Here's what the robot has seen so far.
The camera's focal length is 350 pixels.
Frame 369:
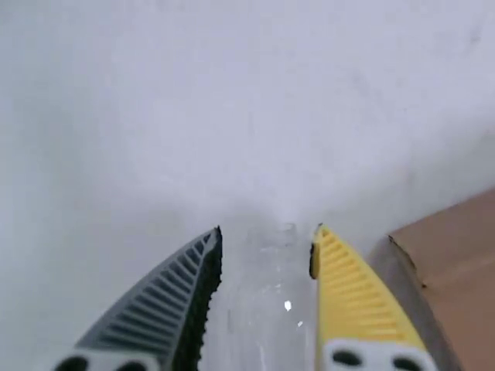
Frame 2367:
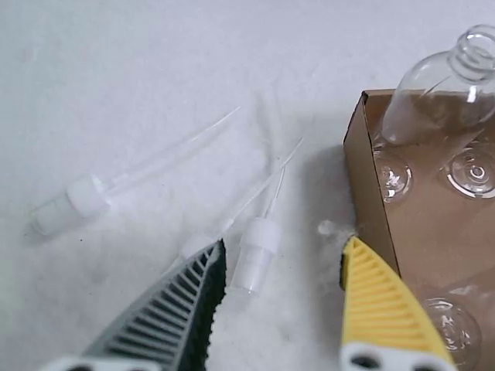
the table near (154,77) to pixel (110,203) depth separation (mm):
47
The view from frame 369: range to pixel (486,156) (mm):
145
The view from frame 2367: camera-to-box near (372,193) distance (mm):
185
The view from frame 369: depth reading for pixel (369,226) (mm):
151
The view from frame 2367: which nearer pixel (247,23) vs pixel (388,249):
pixel (388,249)
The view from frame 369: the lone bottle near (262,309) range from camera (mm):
163
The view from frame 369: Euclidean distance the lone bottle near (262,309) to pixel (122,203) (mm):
85
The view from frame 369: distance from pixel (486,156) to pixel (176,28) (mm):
147
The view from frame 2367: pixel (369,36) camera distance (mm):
284
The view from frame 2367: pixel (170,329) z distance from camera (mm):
86
